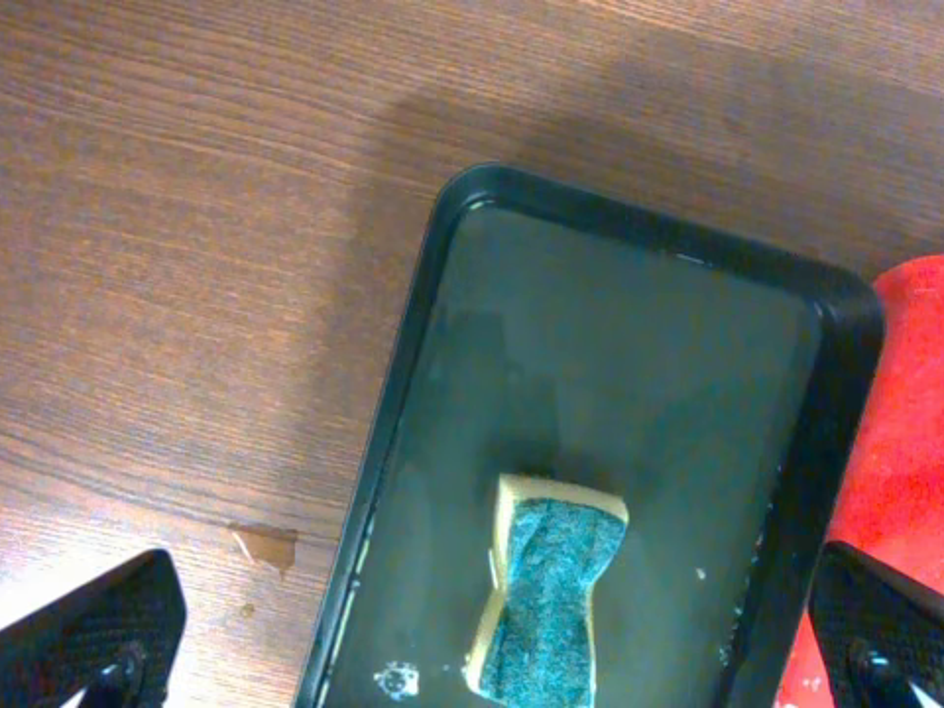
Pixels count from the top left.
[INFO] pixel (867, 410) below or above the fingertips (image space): Above
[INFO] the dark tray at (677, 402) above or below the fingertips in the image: Above
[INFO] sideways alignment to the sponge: Right by 2.4 cm
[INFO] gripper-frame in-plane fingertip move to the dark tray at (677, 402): Right by 8.1 cm, then down by 7.6 cm
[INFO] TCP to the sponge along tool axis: 13.7 cm
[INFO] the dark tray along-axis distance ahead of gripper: 18.3 cm
